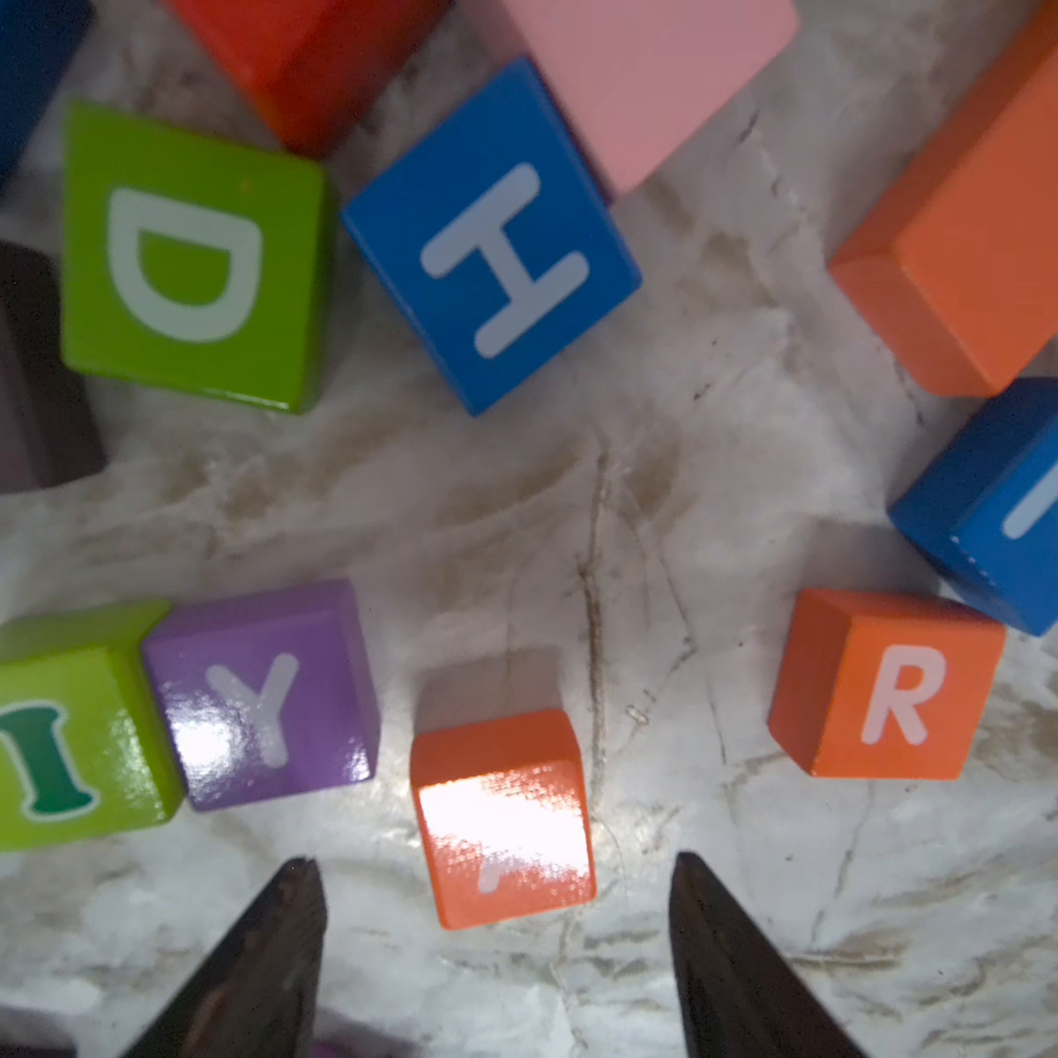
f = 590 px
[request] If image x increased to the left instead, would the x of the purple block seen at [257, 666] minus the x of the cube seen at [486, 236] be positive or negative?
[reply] Positive
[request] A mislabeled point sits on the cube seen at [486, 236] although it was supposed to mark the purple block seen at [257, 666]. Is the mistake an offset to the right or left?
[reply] Right
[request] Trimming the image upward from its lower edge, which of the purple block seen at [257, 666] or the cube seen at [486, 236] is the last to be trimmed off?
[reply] The cube
